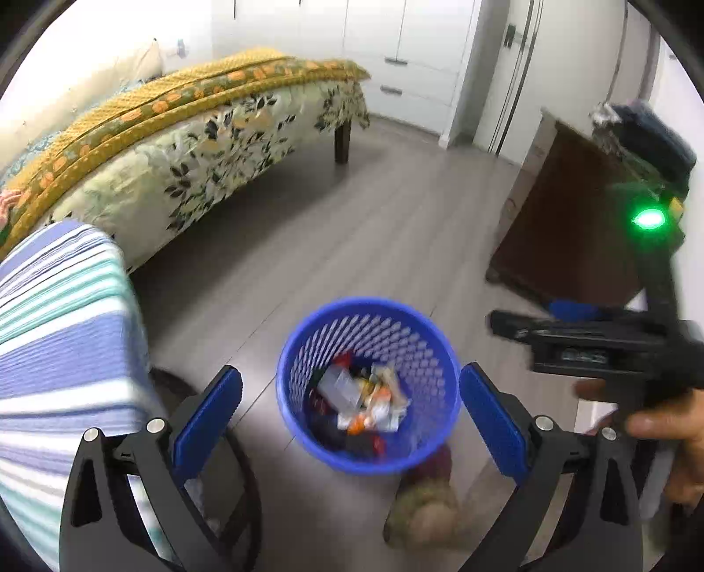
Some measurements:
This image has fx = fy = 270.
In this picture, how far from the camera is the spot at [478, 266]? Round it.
0.84 metres
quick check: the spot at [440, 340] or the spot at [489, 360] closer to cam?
the spot at [440, 340]
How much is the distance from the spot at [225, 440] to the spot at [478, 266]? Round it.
0.89 metres
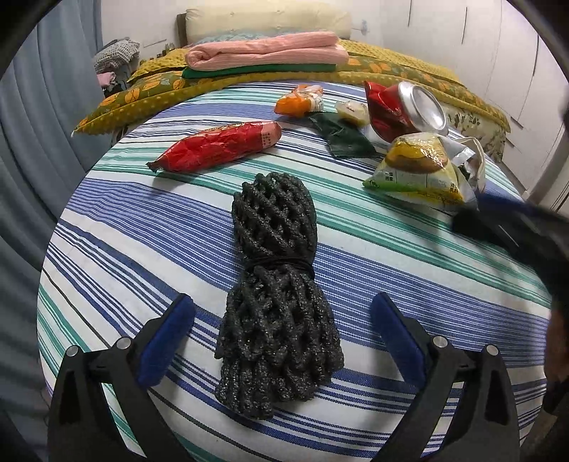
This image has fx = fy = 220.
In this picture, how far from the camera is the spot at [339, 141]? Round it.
0.20 metres
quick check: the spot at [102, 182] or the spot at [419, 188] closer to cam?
the spot at [419, 188]
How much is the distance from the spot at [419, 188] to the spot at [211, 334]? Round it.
0.16 metres
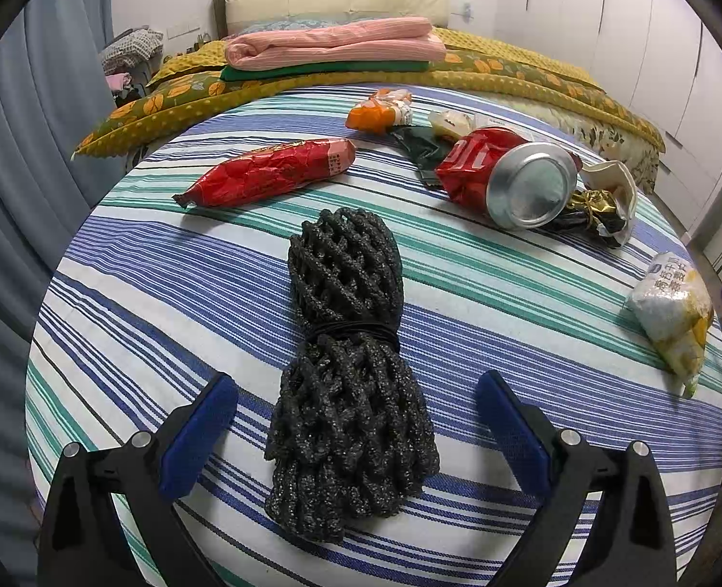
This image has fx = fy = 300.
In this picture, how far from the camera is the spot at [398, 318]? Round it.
0.10 metres
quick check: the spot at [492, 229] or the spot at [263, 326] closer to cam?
the spot at [263, 326]
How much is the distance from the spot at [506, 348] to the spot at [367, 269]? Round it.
0.07 metres
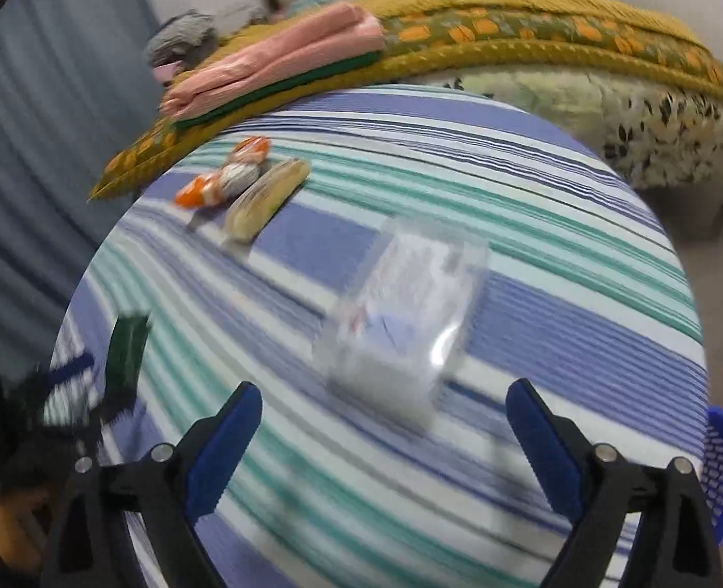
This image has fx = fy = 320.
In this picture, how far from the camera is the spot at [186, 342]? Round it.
0.21 metres
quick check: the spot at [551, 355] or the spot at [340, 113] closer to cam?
the spot at [551, 355]
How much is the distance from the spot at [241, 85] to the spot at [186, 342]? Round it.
0.35 metres
